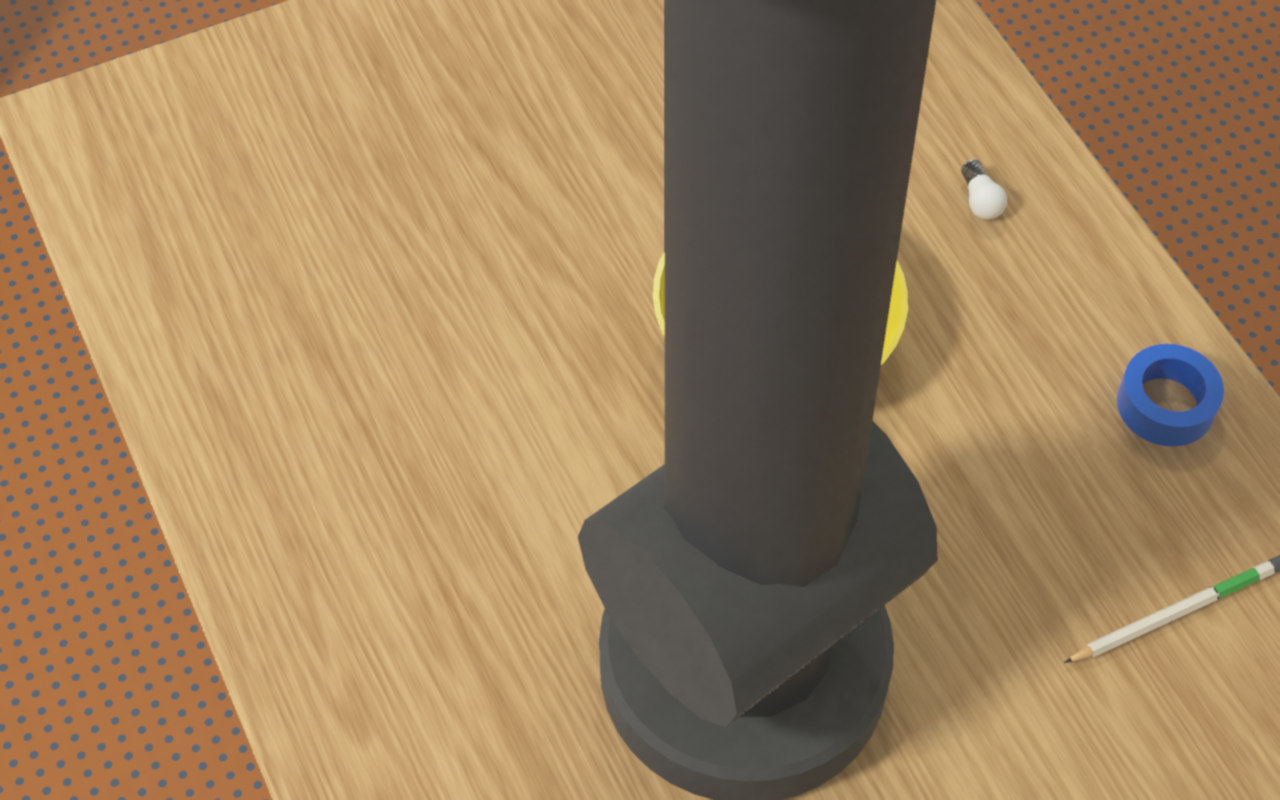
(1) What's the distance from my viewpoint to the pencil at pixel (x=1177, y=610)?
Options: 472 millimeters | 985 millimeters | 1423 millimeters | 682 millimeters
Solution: 985 millimeters
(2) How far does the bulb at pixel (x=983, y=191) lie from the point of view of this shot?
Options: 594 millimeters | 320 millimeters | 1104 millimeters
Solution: 1104 millimeters
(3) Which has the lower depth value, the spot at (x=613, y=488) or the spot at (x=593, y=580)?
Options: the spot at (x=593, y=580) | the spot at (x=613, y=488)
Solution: the spot at (x=593, y=580)
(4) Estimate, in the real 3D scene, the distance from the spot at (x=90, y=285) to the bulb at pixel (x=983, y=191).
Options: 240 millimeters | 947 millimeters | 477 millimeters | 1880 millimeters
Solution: 477 millimeters
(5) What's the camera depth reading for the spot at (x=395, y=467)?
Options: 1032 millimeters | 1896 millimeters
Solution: 1032 millimeters
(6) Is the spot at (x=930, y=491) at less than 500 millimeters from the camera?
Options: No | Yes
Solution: No
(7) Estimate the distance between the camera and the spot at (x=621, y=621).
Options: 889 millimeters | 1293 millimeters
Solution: 889 millimeters
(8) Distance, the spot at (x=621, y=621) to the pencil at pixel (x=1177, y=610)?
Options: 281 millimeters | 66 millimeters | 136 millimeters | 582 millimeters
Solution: 281 millimeters
